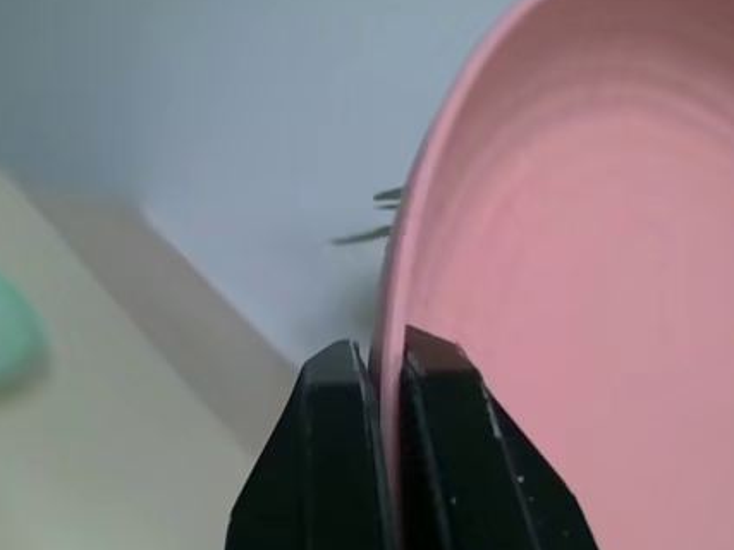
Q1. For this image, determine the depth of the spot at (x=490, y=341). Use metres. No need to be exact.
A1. Somewhere near 0.13 metres.

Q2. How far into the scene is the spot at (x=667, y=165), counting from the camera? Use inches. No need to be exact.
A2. Depth: 6 inches.

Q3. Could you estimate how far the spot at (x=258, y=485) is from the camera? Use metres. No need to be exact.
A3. The camera is 0.07 metres from the spot at (x=258, y=485).

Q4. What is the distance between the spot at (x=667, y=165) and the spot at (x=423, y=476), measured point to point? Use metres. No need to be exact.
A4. approx 0.11 metres

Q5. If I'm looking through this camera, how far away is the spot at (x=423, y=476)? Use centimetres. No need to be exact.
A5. About 7 centimetres.

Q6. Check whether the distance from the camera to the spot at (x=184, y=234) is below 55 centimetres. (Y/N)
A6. N

